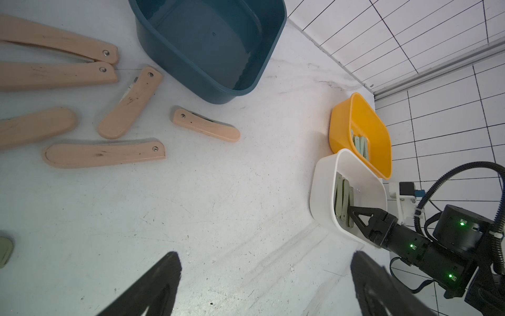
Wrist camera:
Prompt: Does the peach knives come after or before the image centre in a right-to-left scan?
Response: after

Prompt: Does the left side of the frame lie nearer to the blue box located at (163,40) than the right side does?
Response: yes

Prompt: Could the gripper sweep through the whole right half of the photo and hit the peach knives?
Response: no

Prompt: Which half of the photo should I crop off to keep the part of the yellow box located at (340,128), left or right?
Response: left

